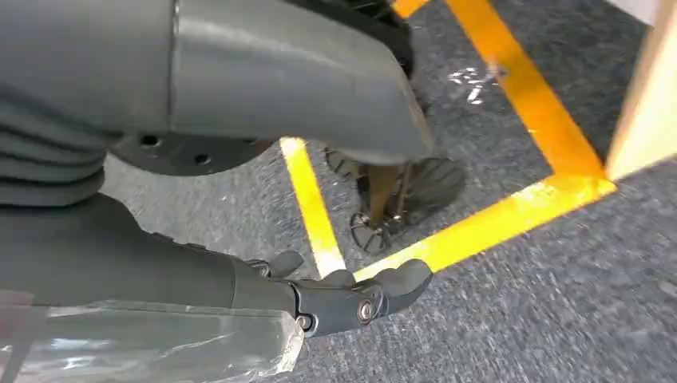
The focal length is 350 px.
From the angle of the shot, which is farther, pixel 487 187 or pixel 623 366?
pixel 487 187

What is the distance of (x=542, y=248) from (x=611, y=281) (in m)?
0.092

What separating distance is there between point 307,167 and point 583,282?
1.848ft

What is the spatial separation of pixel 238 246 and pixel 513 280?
616 millimetres

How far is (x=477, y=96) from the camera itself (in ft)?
2.080

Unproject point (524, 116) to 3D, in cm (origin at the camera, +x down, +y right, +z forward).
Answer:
(-13.3, 31.5, 58.2)

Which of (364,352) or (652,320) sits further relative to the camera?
(364,352)

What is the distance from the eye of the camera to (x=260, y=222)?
2.770 ft

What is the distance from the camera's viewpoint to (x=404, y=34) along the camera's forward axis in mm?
272

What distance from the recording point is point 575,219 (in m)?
0.508

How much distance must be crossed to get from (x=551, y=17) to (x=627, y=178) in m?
0.311

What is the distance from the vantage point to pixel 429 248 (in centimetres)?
61.3

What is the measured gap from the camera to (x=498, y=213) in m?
0.567

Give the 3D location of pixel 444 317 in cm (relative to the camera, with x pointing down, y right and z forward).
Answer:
(20.6, 17.5, 57.2)

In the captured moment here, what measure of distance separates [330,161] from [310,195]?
9.0 cm

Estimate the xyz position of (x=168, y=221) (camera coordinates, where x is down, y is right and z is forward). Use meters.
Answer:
(0.082, -0.518, 1.041)

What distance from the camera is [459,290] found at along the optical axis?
0.570 metres

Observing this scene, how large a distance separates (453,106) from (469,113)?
37mm

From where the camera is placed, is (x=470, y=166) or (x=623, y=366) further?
(x=470, y=166)

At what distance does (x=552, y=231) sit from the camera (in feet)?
1.706

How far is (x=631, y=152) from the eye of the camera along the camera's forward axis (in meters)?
0.402
